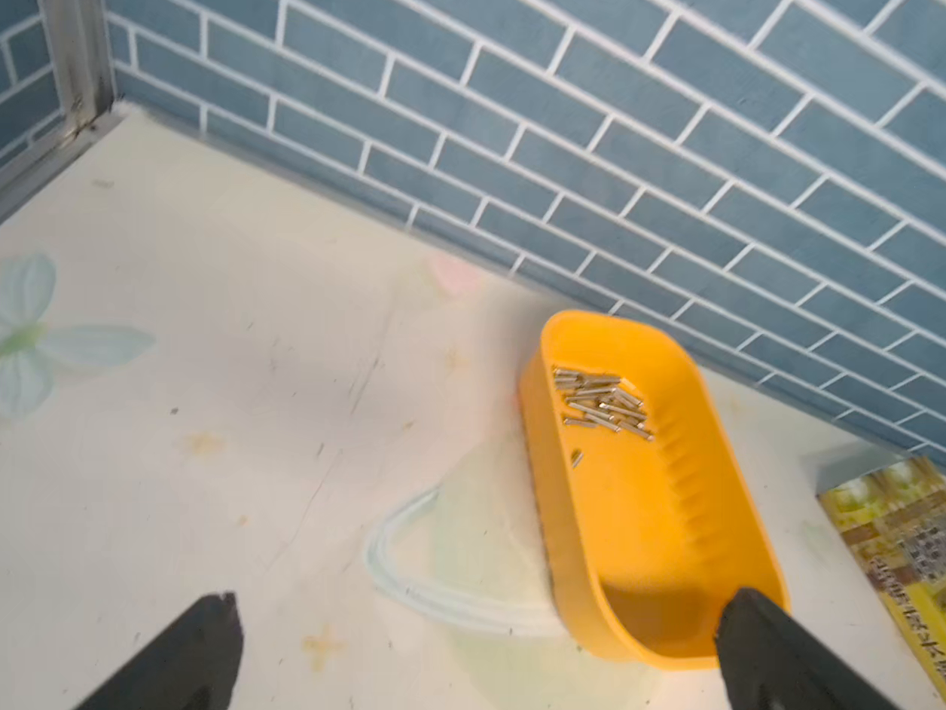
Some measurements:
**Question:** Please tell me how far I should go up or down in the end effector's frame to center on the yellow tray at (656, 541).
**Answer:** It's 260 mm down in the gripper's frame.

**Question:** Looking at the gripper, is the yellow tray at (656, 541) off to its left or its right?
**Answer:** The answer is right.

